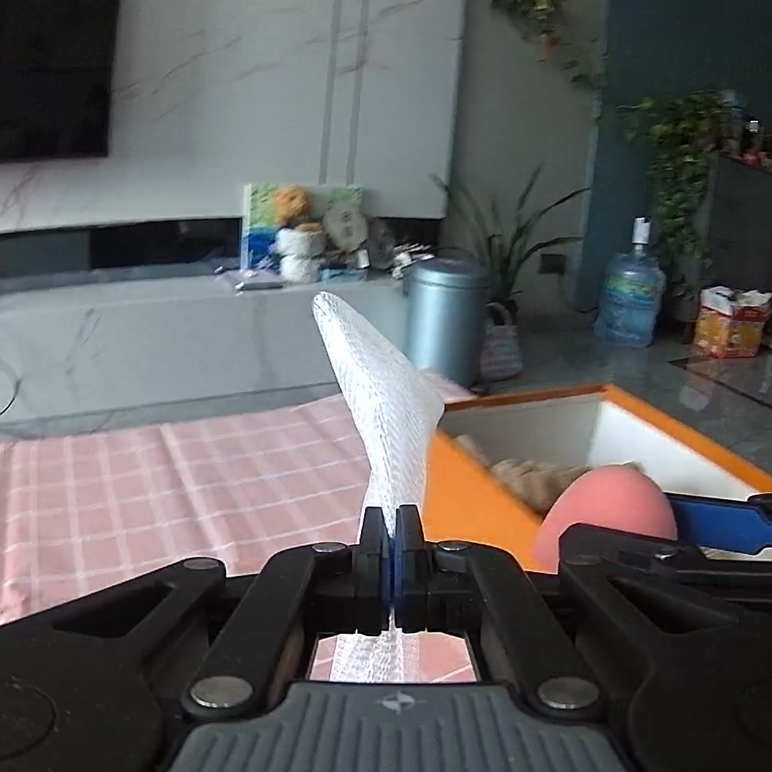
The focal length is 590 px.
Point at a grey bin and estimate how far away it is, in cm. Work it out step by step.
Pixel: (449, 292)
Edges: (408, 317), (484, 325)
Size in pixels = sqrt((484 - 408)^2 + (325 - 317)^2) = 76 px
True size: about 22.8 cm
Distance from the camera = focal length * true size / size in pixels = 590 * 22.8 / 76 = 177.0 cm
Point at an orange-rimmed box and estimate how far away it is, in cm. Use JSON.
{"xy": [562, 424], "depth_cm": 51.8}
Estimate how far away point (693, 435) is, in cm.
43.8
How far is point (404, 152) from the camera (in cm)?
192.8
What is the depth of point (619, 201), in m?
2.503
